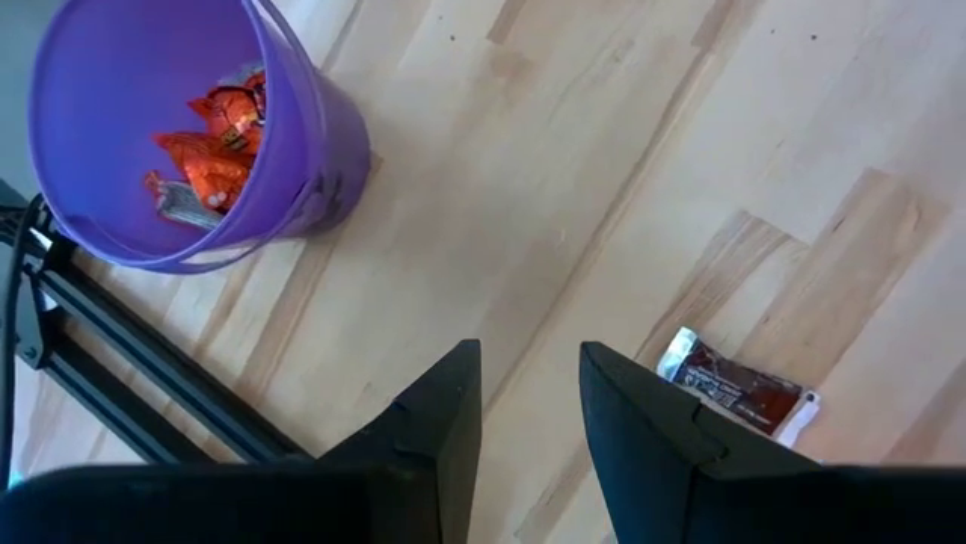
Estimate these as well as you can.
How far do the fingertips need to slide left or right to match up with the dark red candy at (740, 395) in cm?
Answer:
right by 12
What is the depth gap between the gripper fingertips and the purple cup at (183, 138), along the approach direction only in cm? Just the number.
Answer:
21
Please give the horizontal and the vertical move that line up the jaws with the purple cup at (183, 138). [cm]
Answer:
left by 20; up by 3
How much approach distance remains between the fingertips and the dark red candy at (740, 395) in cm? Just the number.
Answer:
13
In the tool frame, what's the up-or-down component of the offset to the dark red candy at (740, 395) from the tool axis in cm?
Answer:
down by 9
